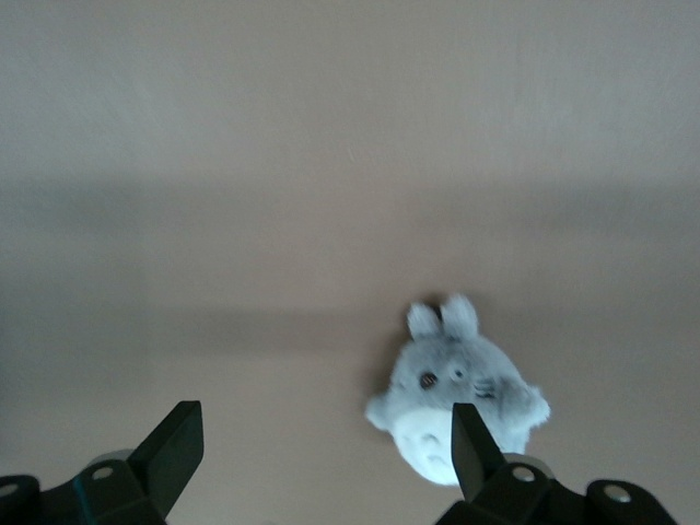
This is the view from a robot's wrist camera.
Query: is pixel 497,479 further away than 8 centimetres from cam
[1] Yes
[2] No
Result: [1]
Query: How far into the scene is pixel 15,153, counting from the camera?
[1] 26 centimetres
[2] 65 centimetres
[3] 41 centimetres
[4] 16 centimetres
Result: [1]
Query: Measure the straight-line distance from pixel 360,456 to pixel 206,248.
[1] 18 centimetres
[2] 9 centimetres
Result: [1]
